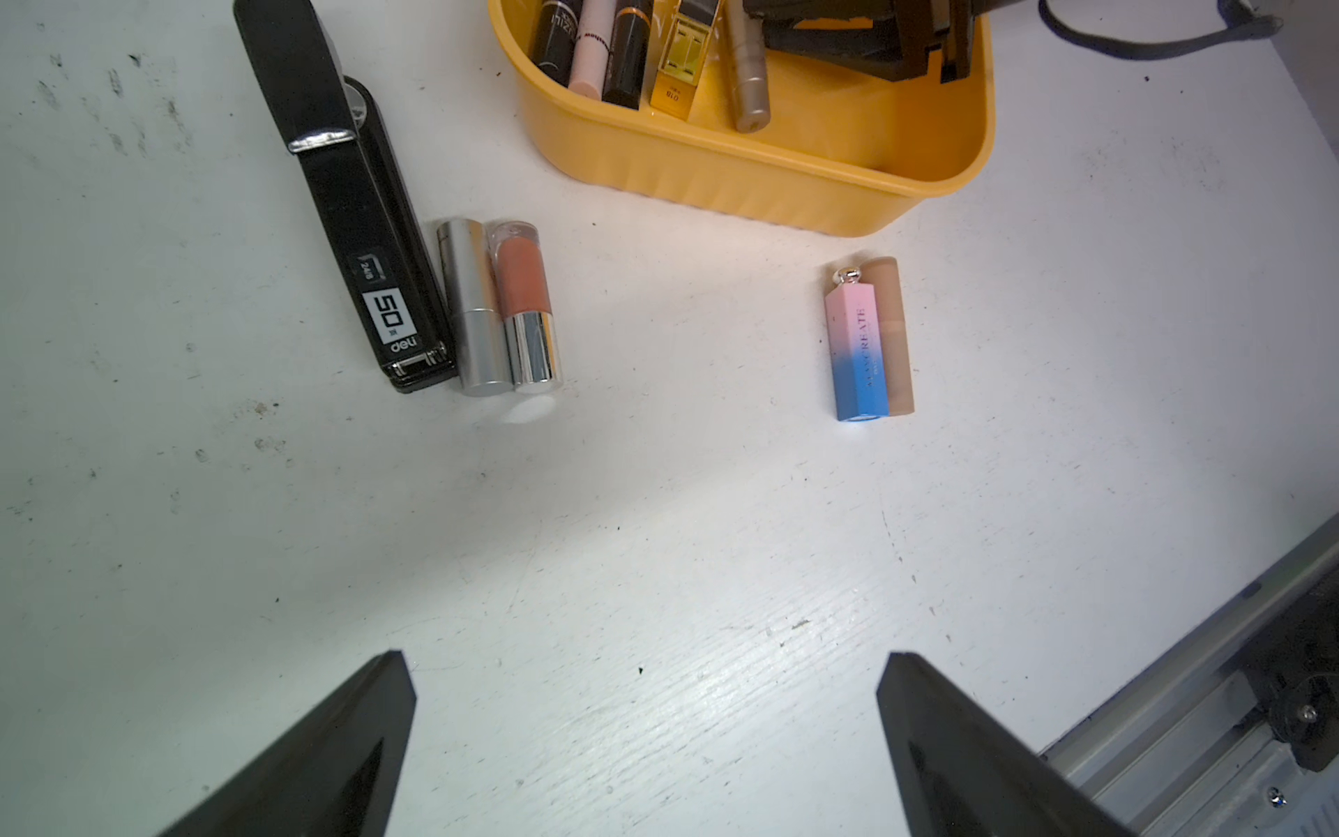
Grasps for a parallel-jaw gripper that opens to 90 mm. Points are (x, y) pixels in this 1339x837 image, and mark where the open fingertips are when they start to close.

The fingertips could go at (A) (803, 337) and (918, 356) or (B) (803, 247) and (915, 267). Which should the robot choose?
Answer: A

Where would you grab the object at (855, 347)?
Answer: [[792, 338], [928, 353]]

